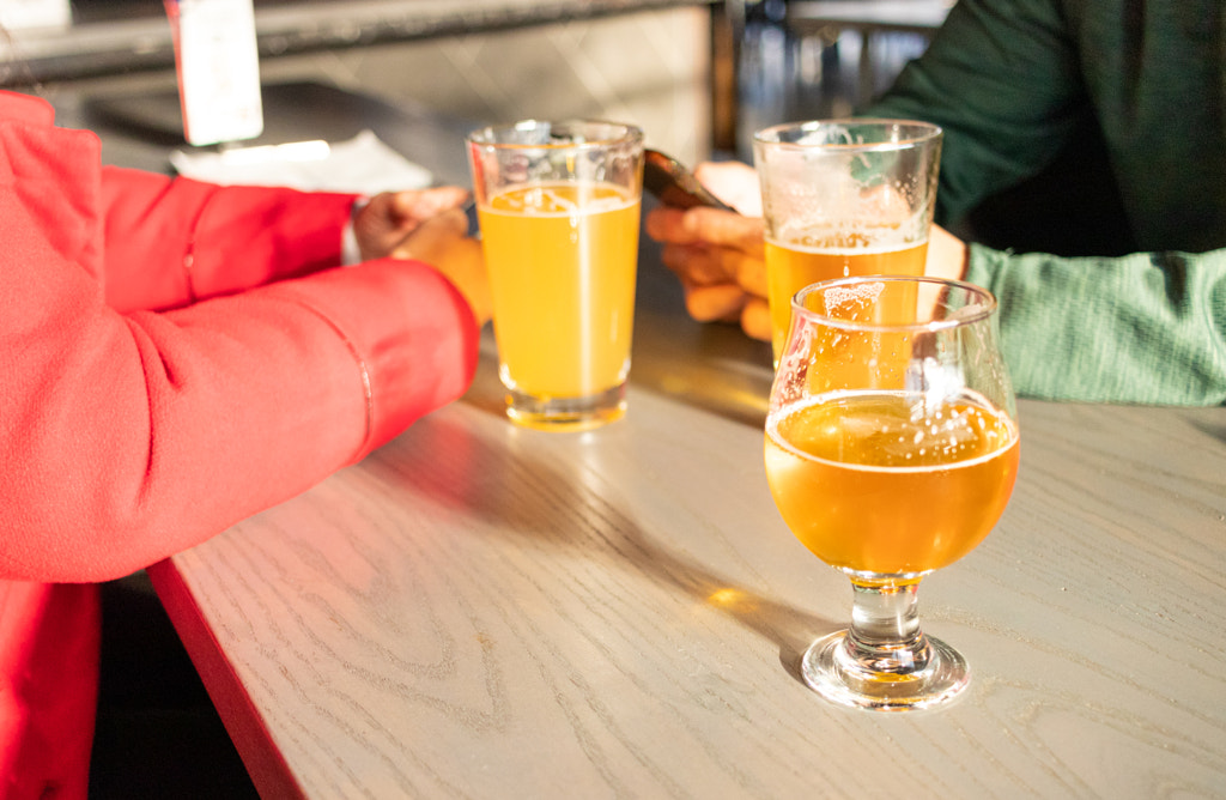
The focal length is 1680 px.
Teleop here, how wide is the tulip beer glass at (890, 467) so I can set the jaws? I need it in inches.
4 inches.
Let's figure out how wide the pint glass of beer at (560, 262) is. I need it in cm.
7 centimetres.
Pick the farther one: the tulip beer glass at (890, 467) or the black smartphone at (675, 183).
The black smartphone.
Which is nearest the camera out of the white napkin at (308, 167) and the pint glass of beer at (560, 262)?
The pint glass of beer.
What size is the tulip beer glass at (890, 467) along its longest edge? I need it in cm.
15 centimetres.
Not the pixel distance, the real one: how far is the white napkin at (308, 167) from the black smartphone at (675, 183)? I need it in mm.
483 millimetres.
